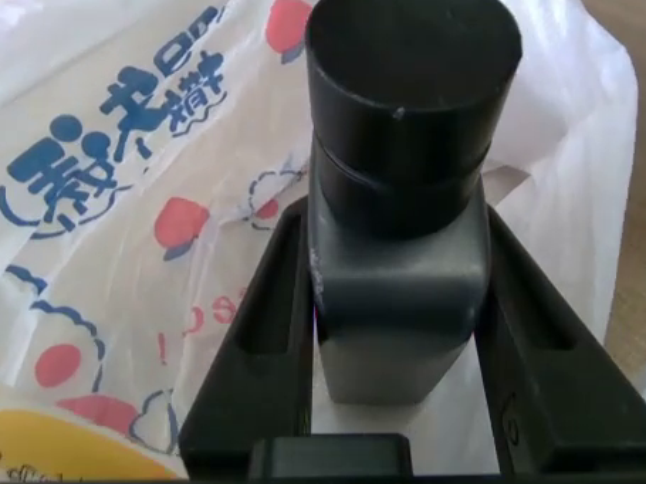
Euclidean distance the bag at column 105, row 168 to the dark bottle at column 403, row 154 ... 146 millimetres.
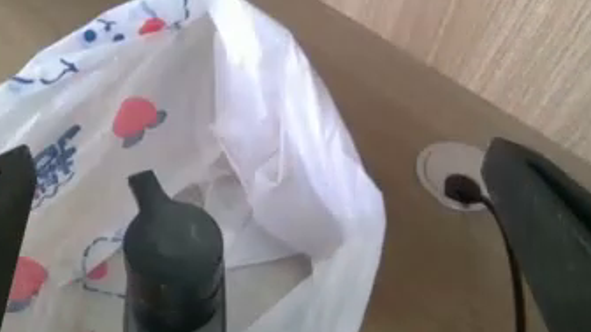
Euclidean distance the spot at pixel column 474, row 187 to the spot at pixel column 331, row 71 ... 139 millimetres.
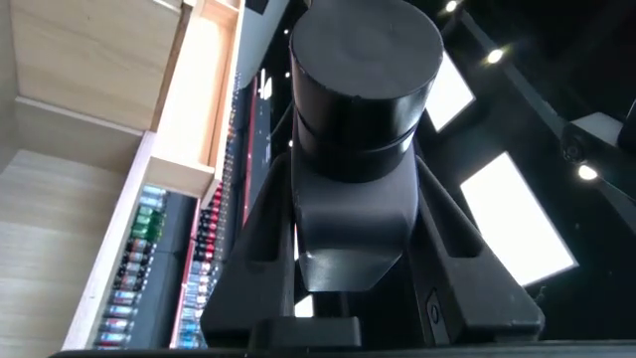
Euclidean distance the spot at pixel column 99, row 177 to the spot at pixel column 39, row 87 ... 229 millimetres.
